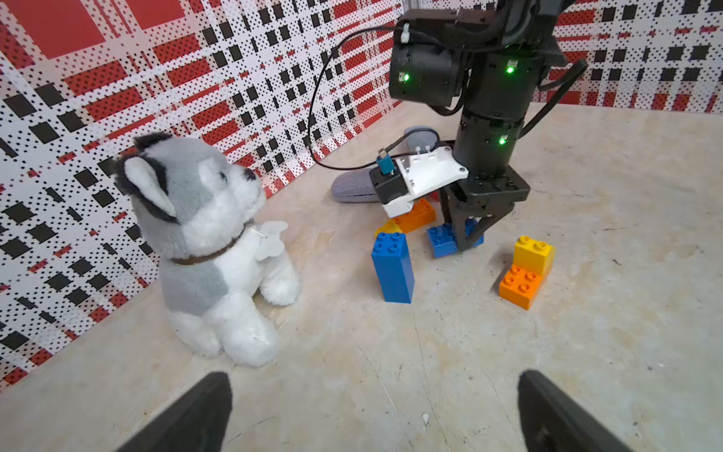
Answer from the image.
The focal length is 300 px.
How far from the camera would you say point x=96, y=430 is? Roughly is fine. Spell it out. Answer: three hundred thirty-nine millimetres
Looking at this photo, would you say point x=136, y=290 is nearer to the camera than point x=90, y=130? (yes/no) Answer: no
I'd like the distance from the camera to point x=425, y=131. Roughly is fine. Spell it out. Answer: five hundred seventy-four millimetres
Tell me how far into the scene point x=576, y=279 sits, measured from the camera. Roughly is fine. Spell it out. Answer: three hundred twenty-two millimetres
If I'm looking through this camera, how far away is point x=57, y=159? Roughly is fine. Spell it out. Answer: four hundred ten millimetres
